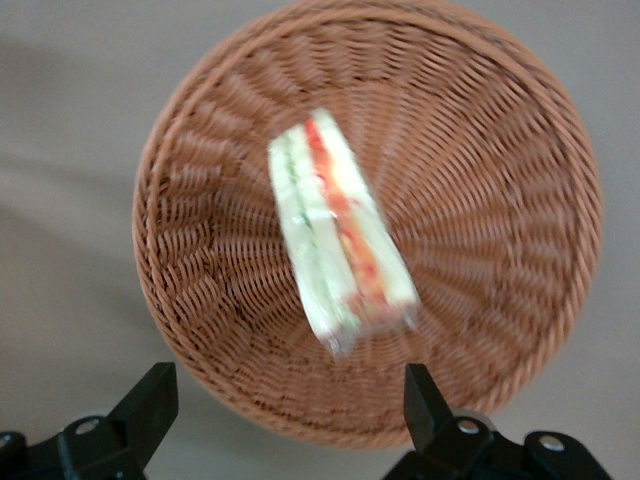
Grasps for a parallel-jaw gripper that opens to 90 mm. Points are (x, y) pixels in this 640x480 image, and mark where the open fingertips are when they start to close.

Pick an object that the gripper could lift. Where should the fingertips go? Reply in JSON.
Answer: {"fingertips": [[280, 277], [414, 239]]}

